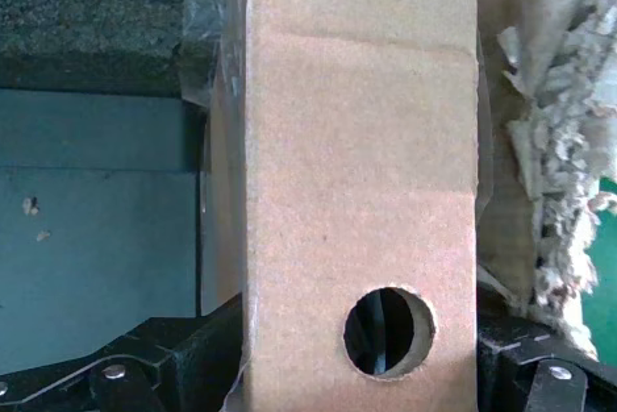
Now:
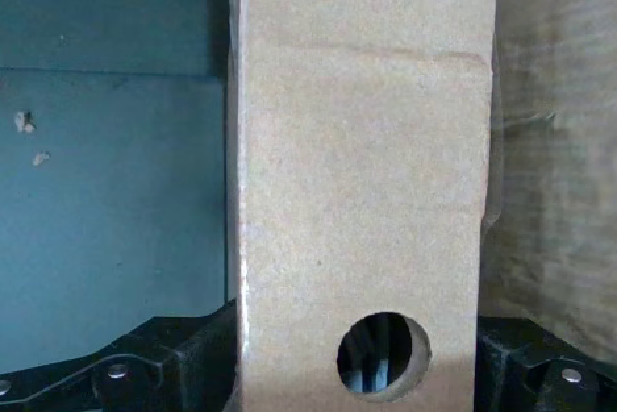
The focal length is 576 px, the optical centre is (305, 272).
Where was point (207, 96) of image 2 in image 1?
[182, 186]
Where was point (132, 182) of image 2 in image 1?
[118, 255]
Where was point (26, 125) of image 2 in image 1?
[32, 209]
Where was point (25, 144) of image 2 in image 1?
[31, 224]
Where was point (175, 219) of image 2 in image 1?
[154, 285]
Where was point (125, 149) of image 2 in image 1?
[113, 228]
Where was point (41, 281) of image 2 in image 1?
[39, 338]
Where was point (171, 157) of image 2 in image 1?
[151, 234]
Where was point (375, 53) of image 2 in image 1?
moved
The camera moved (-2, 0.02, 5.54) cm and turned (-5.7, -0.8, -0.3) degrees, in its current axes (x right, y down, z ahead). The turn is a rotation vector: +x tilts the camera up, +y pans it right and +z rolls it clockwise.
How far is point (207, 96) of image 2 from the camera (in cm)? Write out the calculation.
In image 1: (182, 186)
Lens distortion: small
Corrected for the turn = (182, 186) rotated by (5.7, 0.8, 0.3) degrees = (189, 126)
Shift in y = 126 - 96 = 30 px
Pixels from centre = 126 - 272 = -146 px
Depth = (focal length · move down - pixels from centre · move ahead) / shift = (576 · 0.02 - (-146) · 5.54) / 30 = (11.52 - (-808.84)) / 30 = 820.36 / 30 = 27.3 cm
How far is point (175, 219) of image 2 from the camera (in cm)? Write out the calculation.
In image 1: (154, 285)
Lens distortion: small
Corrected for the turn = (154, 285) rotated by (5.7, 0.8, 0.3) degrees = (162, 227)
Shift in x = 162 - 175 = -13 px
Pixels from centre = 162 - 305 = -143 px
Depth = (focal length · move right - pixels from centre · move ahead) / shift = (576 · (-2) - (-143) · 5.54) / (-13) = (-1152 - (-792.22)) / (-13) = -359.78 / (-13) = 27.7 cm
